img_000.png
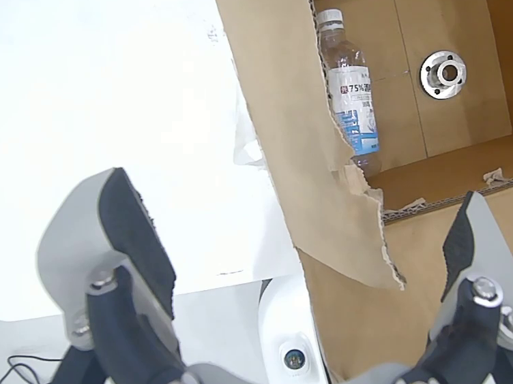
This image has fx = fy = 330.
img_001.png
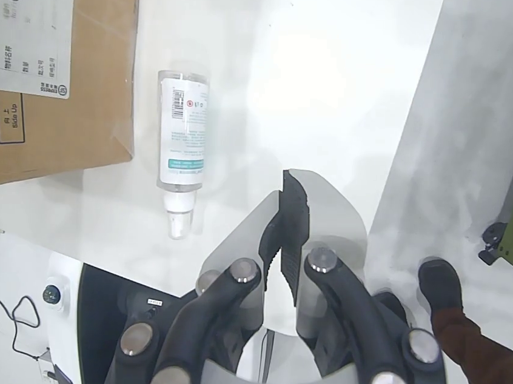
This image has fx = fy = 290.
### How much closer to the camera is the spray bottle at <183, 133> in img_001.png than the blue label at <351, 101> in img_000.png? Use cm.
10.1 cm

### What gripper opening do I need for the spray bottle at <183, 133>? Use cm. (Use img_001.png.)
3.6 cm

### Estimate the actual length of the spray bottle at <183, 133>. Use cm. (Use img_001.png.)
14.1 cm

